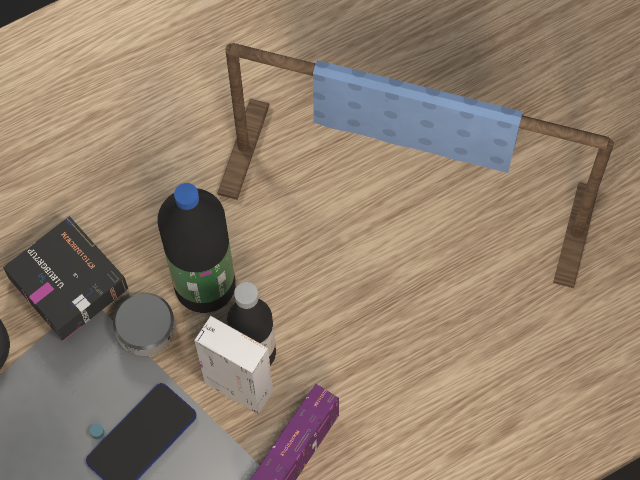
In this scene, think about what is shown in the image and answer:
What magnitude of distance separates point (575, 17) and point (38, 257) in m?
0.888

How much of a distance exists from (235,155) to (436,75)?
0.329 m

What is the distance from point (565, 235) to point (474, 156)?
24.0 cm

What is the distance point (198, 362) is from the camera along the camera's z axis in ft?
7.496

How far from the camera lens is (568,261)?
7.628 ft

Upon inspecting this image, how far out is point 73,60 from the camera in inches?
97.38

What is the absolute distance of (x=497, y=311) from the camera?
2309 mm

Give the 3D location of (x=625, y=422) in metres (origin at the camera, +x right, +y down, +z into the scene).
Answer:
(0.420, 0.251, 2.244)

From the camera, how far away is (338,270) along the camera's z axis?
2.336m

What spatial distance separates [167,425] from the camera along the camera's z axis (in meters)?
2.238

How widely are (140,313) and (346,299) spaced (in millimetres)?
291

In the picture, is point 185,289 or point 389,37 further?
point 389,37

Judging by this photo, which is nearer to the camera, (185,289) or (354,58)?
(185,289)

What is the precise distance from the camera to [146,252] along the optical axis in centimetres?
235.0

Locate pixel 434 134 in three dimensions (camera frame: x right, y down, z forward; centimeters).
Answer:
(15.1, -13.9, 216.0)

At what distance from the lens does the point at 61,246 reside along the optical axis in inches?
90.61
